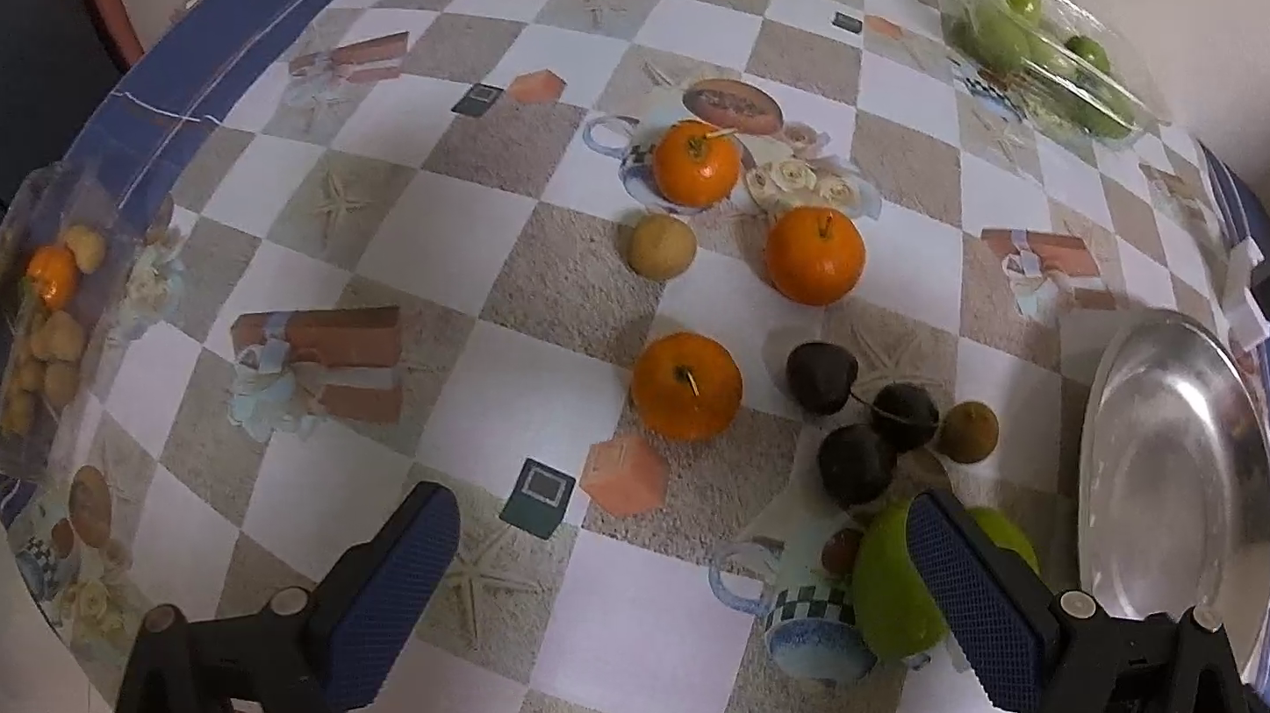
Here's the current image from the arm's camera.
**How far is the small tan fruit at (x=661, y=244) from me, looking through this camera?**
about 20.2 cm

**gripper aperture needed for the smaller orange at (x=695, y=160)?**
about 3.7 cm

**For my depth test, please say which of the green fruit at (x=900, y=619) and the smaller orange at (x=695, y=160) is the farther object.**
the smaller orange

